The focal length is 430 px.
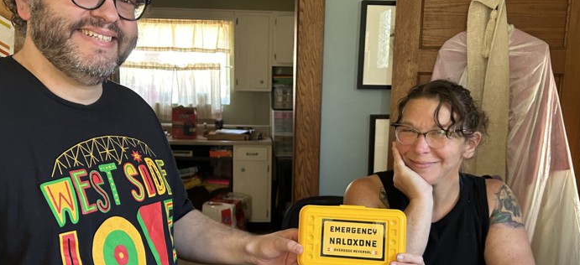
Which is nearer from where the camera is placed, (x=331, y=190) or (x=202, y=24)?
(x=331, y=190)

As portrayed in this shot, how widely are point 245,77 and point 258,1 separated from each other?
0.81 m

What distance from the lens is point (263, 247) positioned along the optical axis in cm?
105

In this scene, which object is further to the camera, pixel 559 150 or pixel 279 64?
pixel 279 64

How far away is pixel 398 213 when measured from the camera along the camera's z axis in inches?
35.6

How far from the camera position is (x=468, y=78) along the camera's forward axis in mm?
1885

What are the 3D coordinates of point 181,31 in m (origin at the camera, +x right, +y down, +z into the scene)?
(-1.17, -1.09, 4.65)

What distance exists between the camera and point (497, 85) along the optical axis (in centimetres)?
182

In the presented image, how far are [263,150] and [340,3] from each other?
2.19m

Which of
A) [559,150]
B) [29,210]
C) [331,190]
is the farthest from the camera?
[331,190]

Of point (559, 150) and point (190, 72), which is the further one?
point (190, 72)

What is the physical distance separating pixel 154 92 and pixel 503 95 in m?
3.76

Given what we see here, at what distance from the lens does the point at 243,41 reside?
4501mm

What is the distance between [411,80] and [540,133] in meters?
0.58

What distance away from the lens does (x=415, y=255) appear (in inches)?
35.8

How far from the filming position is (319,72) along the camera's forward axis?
82.6 inches

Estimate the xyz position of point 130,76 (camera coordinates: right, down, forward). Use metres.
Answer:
(-1.73, -0.60, 4.67)

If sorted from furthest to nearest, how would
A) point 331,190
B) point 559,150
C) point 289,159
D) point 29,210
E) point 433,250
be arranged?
1. point 289,159
2. point 331,190
3. point 559,150
4. point 433,250
5. point 29,210

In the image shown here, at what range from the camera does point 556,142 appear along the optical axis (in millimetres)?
1834

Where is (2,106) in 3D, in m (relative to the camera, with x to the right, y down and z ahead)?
(-0.54, -0.05, 0.80)

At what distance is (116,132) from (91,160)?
11 centimetres

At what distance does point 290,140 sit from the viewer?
427 cm

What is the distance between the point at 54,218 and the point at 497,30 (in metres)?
1.78
